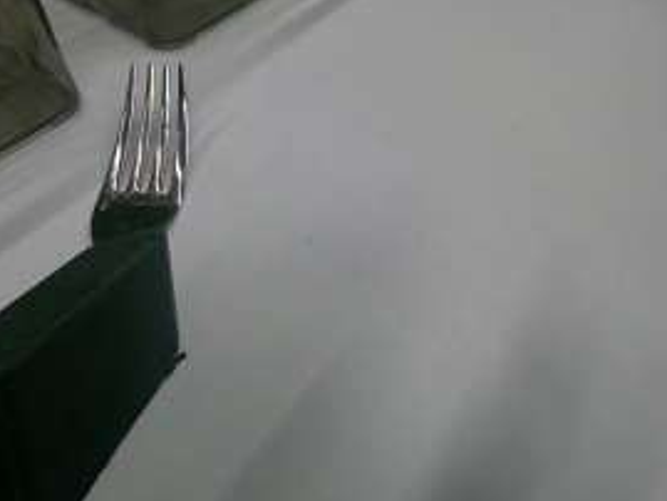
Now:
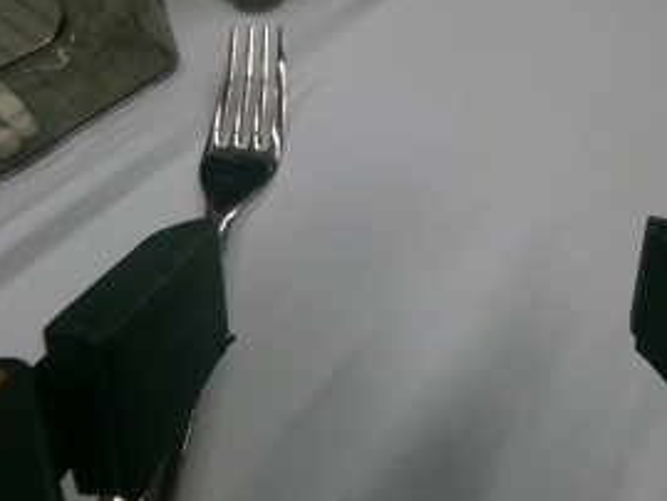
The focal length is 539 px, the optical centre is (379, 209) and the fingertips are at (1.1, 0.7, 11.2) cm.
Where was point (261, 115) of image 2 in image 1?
[162, 158]
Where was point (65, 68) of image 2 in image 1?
out of view
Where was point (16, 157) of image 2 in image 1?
out of view
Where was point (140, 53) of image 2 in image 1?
[35, 94]
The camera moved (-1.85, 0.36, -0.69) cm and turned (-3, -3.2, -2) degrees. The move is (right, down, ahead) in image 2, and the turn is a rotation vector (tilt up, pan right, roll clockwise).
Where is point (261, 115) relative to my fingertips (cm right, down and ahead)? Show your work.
Same point in image 1: (162, 158)
Lens distortion: small
Without the rotation = (162, 158) rotated by (3, 3.2, 2) degrees = (197, 124)
Parallax in x = 197 − 261 = -64 px
Pixels from centre = 197 − 379 = -182 px
Depth = (focal length × move right − pixels from centre × move ahead) ÷ parallax = (539 × (-1.85) − (-182) × (-0.69)) ÷ (-64) = (-997.15 − 125.58) ÷ (-64) = -1122.73 ÷ (-64) = 17.5 cm
Right of the camera = (x − centre x) × depth ÷ focal length = (261 − 379) × 17.5 ÷ 539 = -3.8 cm
Down from the camera = (y − centre y) × depth ÷ focal length = (115 − 209) × 17.5 ÷ 539 = -3.1 cm
Offset = (right, down, depth) − fingertips = (-3.8, -3.1, 17.5) − (1.1, 0.7, 11.2) = (-4.9, -3.8, 6.3) cm
Between the fingers? no
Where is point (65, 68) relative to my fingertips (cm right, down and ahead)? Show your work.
Same point in image 1: out of view, so can't triangulate
Depth by eye ≈ 15.7 cm
Right of the camera = (x − centre x) × depth ÷ focal length = (65 − 379) × 15.7 ÷ 539 = -9.1 cm
Down from the camera = (y − centre y) × depth ÷ focal length = (68 − 209) × 15.7 ÷ 539 = -4.1 cm
Offset = (right, down, depth) − fingertips = (-9.1, -4.1, 15.7) − (1.1, 0.7, 11.2) = (-10.2, -4.8, 4.5) cm
Between the fingers? no
